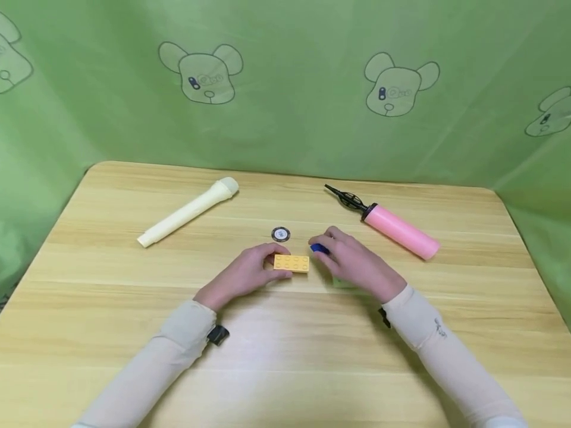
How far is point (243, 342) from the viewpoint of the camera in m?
0.483

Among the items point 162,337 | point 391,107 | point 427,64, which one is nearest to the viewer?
point 162,337

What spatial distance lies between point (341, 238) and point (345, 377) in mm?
243

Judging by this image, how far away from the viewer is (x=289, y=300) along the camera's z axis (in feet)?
1.741

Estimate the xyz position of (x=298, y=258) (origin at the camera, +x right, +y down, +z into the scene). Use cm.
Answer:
(2.4, 9.2, 53.4)

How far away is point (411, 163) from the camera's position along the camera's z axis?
2.135ft

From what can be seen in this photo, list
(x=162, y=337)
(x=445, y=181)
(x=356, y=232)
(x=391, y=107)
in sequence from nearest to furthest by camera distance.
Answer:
(x=162, y=337)
(x=391, y=107)
(x=356, y=232)
(x=445, y=181)

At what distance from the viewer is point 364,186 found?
0.689m

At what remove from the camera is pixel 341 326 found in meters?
0.507

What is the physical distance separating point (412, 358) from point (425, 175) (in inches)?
17.72

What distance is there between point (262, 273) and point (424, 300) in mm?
248

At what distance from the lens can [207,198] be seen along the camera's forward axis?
23.99 inches

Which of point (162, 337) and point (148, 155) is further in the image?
point (148, 155)

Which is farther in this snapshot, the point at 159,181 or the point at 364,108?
the point at 159,181

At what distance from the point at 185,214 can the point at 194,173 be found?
0.137m

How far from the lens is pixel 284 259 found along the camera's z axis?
1.732ft

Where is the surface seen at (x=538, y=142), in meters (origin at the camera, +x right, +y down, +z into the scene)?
(0.526, -0.165, 0.577)

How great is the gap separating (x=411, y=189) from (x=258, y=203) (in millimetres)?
376

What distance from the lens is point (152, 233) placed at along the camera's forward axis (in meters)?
0.562

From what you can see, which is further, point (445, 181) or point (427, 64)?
point (445, 181)

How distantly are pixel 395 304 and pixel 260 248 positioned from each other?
22.9 centimetres

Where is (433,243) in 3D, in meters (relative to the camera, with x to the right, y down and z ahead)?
(0.296, 0.066, 0.565)

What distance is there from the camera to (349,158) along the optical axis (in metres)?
0.643
